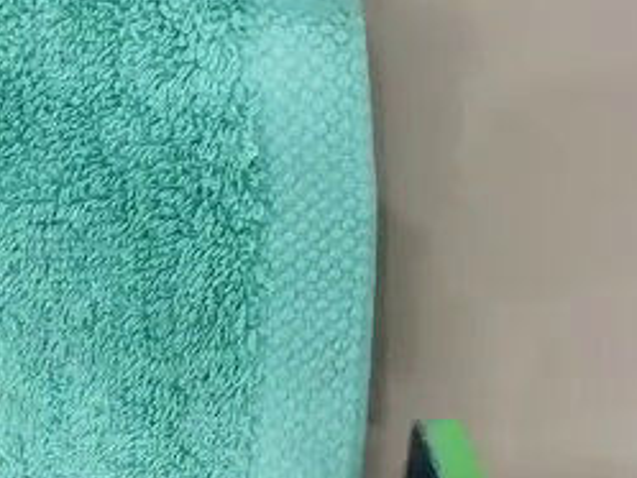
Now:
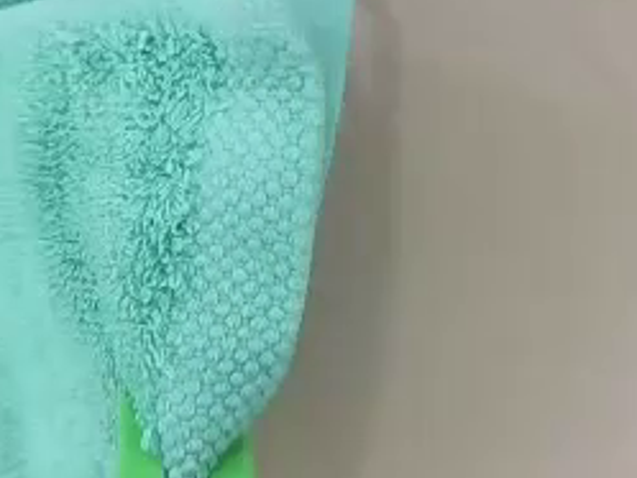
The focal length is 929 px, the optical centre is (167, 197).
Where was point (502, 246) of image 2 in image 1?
out of view
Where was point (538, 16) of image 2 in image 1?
out of view
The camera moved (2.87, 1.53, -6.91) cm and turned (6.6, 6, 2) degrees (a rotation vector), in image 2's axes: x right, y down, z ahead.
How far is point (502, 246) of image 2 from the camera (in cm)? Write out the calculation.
Same point in image 1: out of view, so can't triangulate
Estimated depth ~ 21.9 cm
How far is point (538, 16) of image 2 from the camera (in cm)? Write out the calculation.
Same point in image 1: out of view, so can't triangulate
Estimated depth ~ 20.6 cm
